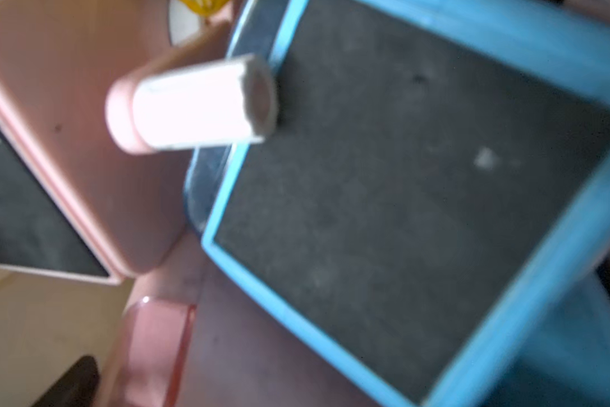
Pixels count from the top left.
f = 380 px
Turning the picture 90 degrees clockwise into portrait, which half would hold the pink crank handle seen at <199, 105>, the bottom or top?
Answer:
top
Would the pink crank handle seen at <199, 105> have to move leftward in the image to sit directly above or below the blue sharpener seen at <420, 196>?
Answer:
no
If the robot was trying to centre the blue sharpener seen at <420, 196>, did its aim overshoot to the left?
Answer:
yes
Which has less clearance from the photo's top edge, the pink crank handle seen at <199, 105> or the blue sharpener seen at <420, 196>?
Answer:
the pink crank handle
